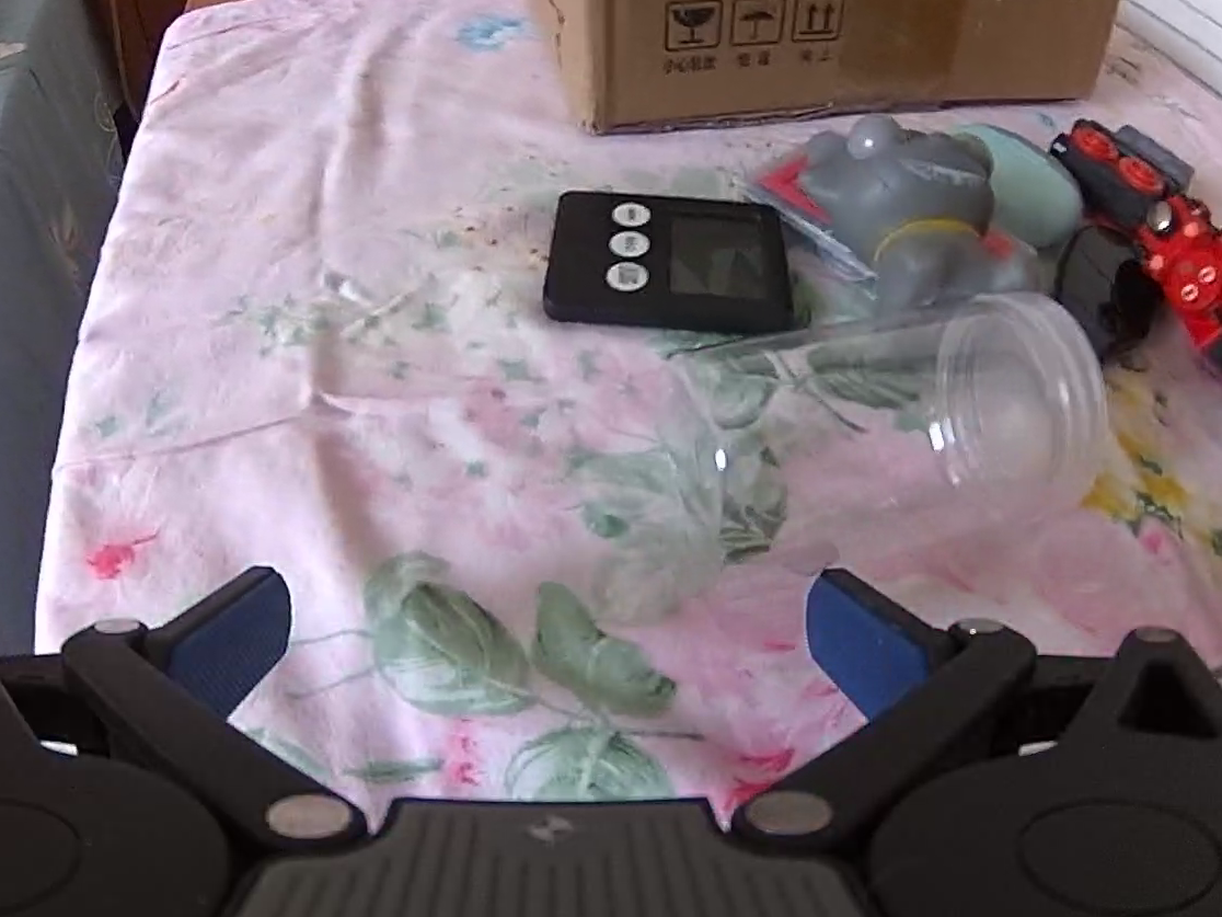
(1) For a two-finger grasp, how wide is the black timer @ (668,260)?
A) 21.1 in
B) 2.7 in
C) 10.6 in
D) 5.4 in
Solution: B) 2.7 in
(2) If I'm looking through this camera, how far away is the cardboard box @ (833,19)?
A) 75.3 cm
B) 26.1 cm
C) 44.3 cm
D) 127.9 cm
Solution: B) 26.1 cm
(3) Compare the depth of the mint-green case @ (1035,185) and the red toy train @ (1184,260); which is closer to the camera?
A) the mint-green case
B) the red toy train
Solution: B) the red toy train
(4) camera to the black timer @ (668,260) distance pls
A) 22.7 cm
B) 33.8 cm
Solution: A) 22.7 cm
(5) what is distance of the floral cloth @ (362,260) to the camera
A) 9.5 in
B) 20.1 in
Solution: A) 9.5 in
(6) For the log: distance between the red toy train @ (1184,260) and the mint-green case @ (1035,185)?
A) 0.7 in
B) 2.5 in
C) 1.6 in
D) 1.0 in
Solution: B) 2.5 in
